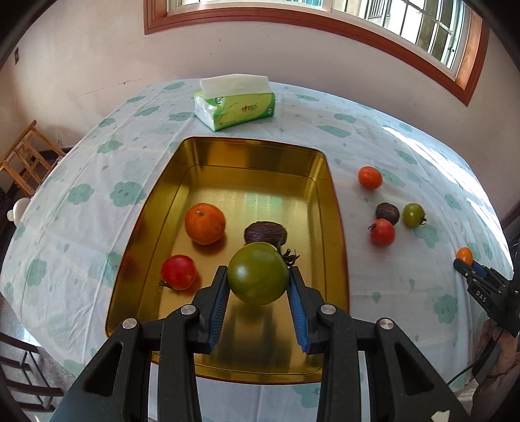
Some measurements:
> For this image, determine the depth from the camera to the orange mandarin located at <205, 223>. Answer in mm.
177 mm.
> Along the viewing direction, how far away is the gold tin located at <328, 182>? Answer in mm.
206 mm.
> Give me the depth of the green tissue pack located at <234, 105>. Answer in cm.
29.9 cm.
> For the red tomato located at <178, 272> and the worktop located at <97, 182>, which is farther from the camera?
The worktop.
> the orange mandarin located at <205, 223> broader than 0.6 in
Yes.
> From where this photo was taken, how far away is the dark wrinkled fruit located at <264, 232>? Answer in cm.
18.1 cm.
